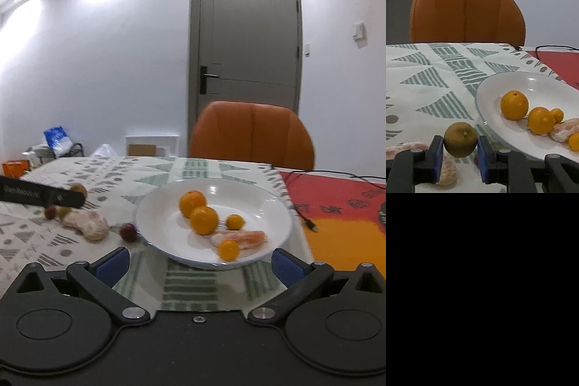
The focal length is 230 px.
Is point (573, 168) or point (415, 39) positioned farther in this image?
point (415, 39)

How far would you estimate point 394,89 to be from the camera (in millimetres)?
333

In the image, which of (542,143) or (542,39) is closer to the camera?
(542,143)

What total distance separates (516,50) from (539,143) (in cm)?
33.3

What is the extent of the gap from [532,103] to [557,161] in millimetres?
277

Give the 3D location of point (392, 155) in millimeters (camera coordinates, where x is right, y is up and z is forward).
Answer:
(-93, -63, 217)

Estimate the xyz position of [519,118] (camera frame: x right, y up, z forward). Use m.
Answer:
(0.053, -0.032, 0.319)

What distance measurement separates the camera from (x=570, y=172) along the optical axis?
0.288ft

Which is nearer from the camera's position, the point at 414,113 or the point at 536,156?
the point at 536,156

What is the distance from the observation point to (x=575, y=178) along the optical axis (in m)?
0.085

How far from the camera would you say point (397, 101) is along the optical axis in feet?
1.016

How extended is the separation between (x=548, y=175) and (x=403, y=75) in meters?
0.336

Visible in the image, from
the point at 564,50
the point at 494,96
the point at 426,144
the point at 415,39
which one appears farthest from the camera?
the point at 564,50

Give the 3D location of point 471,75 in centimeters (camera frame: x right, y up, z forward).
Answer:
(-2.0, 4.0, 41.9)

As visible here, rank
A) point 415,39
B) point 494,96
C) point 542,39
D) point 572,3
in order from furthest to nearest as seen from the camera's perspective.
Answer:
point 542,39 → point 572,3 → point 415,39 → point 494,96

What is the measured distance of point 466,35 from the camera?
0.844 metres

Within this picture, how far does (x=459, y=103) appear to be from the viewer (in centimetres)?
33.7

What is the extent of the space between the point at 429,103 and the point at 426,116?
3.0 cm

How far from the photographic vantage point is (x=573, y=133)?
0.965ft

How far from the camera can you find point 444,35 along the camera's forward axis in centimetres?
74.7

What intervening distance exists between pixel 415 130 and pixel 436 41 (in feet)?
1.633

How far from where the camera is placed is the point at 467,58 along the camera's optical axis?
0.472m
